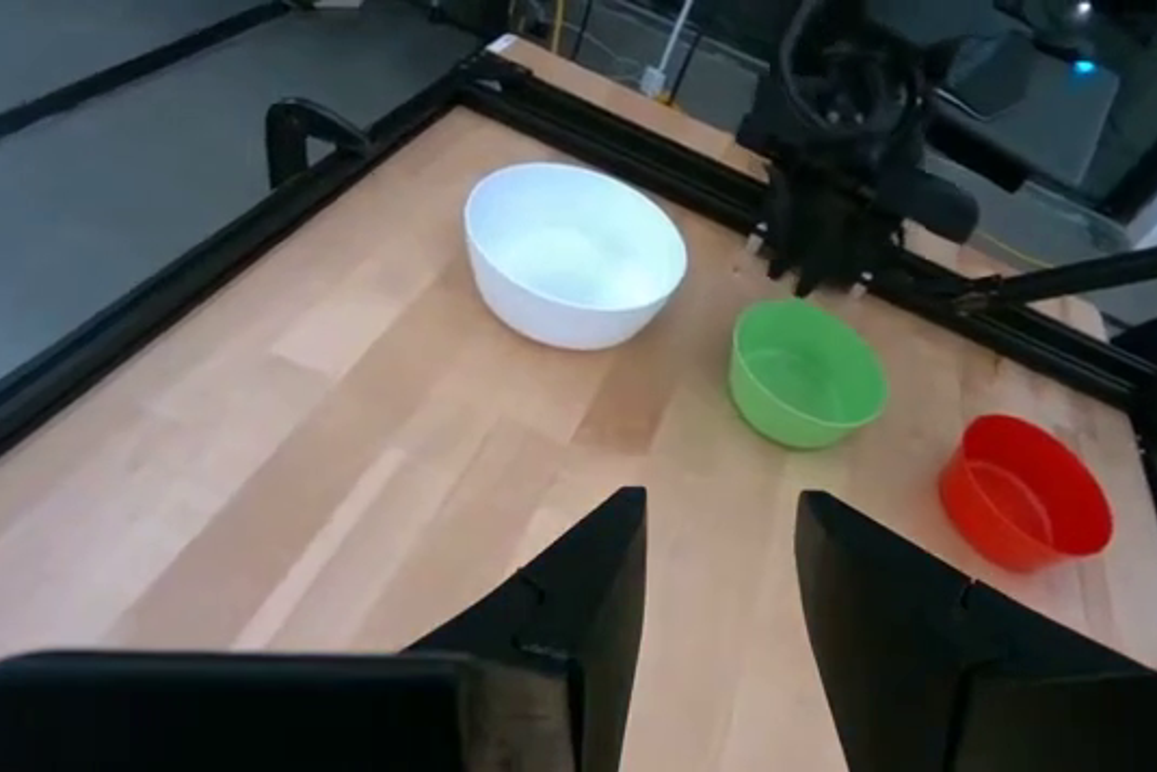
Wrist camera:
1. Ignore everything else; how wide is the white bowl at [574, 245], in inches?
6.0
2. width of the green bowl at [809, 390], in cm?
11.7
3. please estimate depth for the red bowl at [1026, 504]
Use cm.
54.1
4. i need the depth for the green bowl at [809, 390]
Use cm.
54.7
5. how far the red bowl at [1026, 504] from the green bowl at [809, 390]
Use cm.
19.0
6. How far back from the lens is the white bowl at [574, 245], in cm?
55.1
